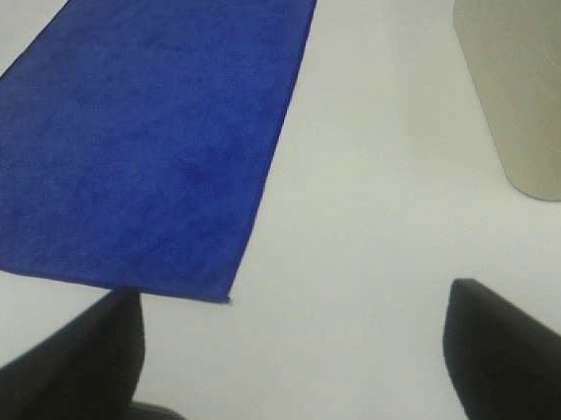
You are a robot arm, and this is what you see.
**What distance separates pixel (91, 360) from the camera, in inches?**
4 in from the camera.

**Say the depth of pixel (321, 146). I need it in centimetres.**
Looks like 48 cm.

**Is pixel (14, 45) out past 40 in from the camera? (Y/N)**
N

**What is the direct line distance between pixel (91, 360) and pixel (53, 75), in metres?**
roughly 0.52 m

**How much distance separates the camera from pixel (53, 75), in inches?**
21 in from the camera.

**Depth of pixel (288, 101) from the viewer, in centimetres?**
It's about 51 cm away.

